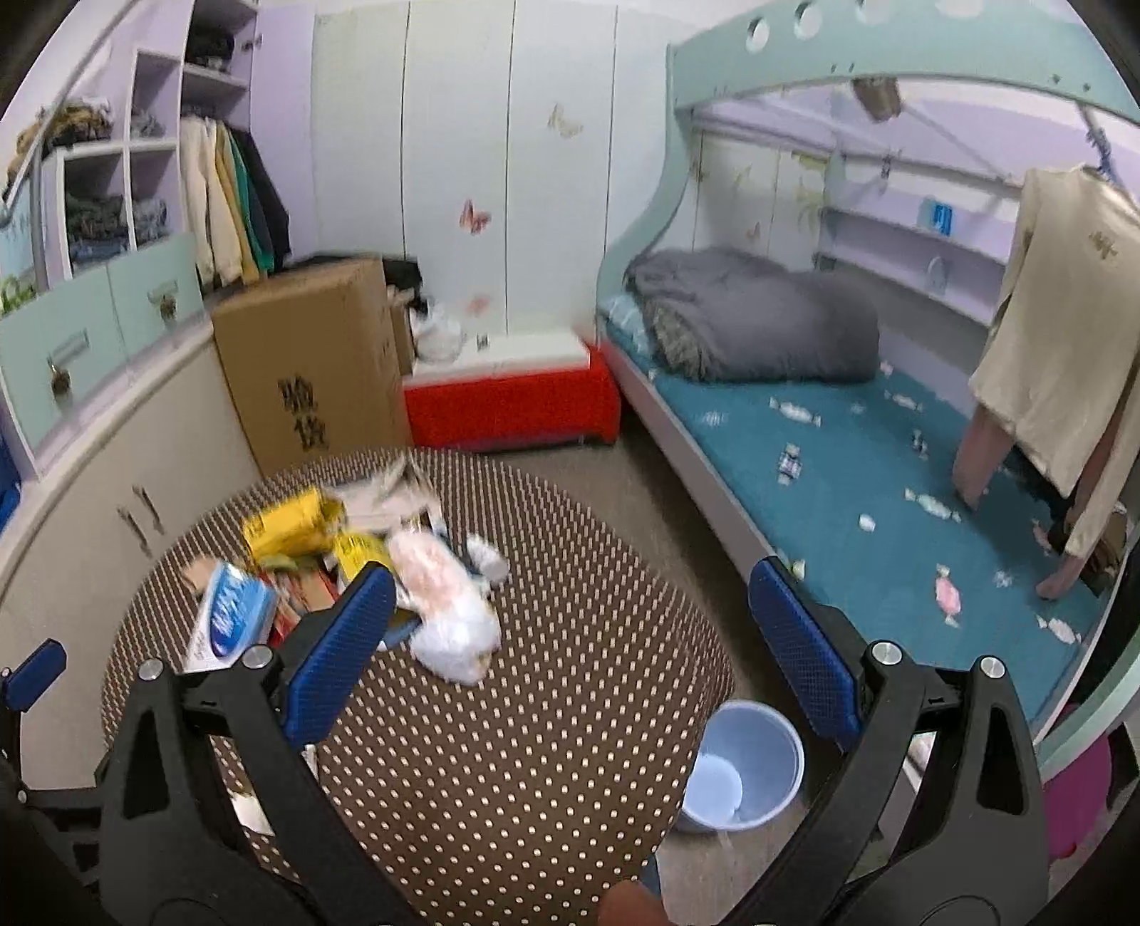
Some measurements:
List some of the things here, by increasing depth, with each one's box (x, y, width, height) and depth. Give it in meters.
blue and white box: [183, 563, 94, 111]; 0.259 m
white plastic bag: [388, 530, 113, 155]; 0.280 m
yellow package: [242, 487, 101, 78]; 0.312 m
yellow package: [333, 532, 60, 51]; 0.323 m
white plastic bag: [326, 454, 116, 81]; 0.430 m
light blue bucket: [675, 700, 129, 133]; 0.660 m
blue mattress: [609, 325, 496, 407]; 0.906 m
cardboard box: [213, 259, 198, 218]; 0.959 m
gray blanket: [631, 249, 248, 133]; 1.275 m
white plastic bag: [413, 306, 52, 57]; 1.510 m
red storage bench: [404, 333, 217, 118]; 1.540 m

